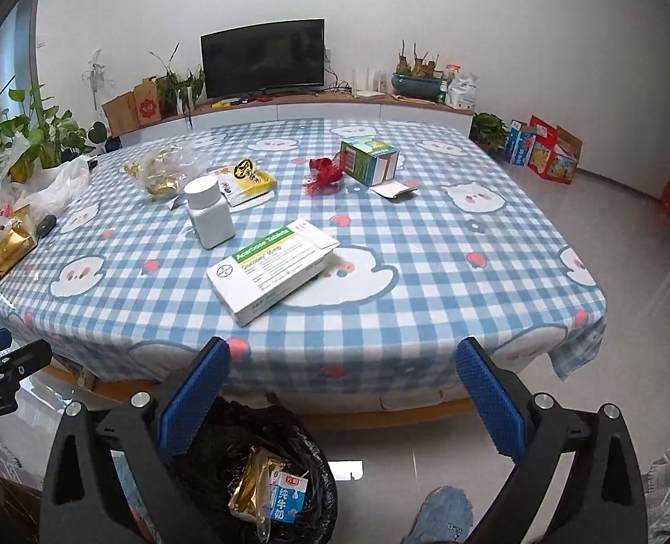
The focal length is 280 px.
Operator: How far apart are the opened green carton at pixel (x=368, y=161) and the spot at pixel (x=360, y=203) in real space, point to point? (Unit: cm)
Robot: ~6.3cm.
Operator: depth from camera for the spot at pixel (x=403, y=227)
(Unit: cm)
Robot: ~31.2cm.
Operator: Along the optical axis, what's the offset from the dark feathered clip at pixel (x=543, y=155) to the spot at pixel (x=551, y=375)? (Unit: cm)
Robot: Not in this picture.
